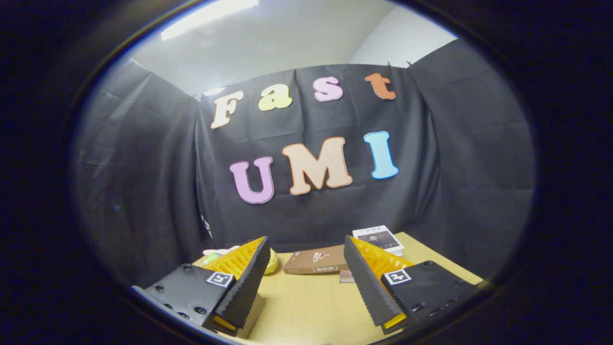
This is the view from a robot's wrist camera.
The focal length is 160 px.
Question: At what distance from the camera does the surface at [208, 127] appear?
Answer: Close to 107.6 centimetres.

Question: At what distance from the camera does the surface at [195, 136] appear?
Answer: Close to 101.5 centimetres.

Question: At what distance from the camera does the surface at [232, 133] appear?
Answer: Close to 104.7 centimetres.

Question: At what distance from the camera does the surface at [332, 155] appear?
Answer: Close to 96.7 centimetres.

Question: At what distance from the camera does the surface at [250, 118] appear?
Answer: Close to 104.0 centimetres.

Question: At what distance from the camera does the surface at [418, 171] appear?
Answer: Close to 83.7 centimetres.

